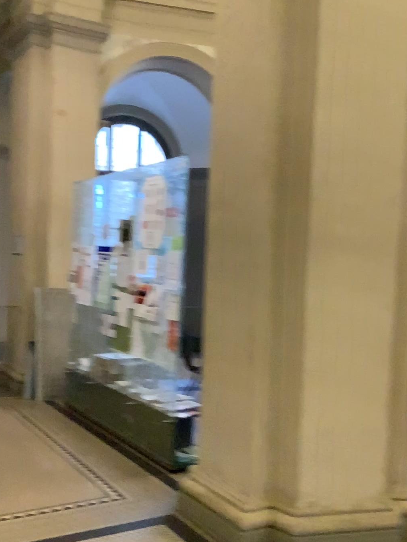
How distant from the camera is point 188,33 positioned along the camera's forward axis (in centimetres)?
406

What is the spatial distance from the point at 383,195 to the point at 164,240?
1756 millimetres

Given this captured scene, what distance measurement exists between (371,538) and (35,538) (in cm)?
190

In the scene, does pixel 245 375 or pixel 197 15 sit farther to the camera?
pixel 197 15

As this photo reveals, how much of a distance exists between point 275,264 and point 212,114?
96cm

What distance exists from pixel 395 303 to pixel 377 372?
0.43 metres

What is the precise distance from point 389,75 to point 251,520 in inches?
103

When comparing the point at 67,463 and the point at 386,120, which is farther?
the point at 67,463

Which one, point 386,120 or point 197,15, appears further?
point 197,15

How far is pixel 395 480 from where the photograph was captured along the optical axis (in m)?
4.00

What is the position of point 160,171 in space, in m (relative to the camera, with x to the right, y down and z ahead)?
(-0.32, -0.76, 4.91)

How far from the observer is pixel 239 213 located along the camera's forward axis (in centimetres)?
360

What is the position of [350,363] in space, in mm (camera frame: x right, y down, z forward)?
(847, 536, 3695)

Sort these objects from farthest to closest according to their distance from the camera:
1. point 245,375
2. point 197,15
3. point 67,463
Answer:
point 67,463 → point 197,15 → point 245,375

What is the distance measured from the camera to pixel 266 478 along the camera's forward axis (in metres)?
3.59

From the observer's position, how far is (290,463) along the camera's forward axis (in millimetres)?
3553

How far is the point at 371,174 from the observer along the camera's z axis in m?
3.67

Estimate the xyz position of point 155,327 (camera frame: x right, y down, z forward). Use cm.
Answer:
(-37, 44, 491)

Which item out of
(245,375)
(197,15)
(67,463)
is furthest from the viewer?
(67,463)

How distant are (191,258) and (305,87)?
4.34ft

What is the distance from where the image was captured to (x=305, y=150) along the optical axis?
352 cm

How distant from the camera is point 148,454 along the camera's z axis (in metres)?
4.87

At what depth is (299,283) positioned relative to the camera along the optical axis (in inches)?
139
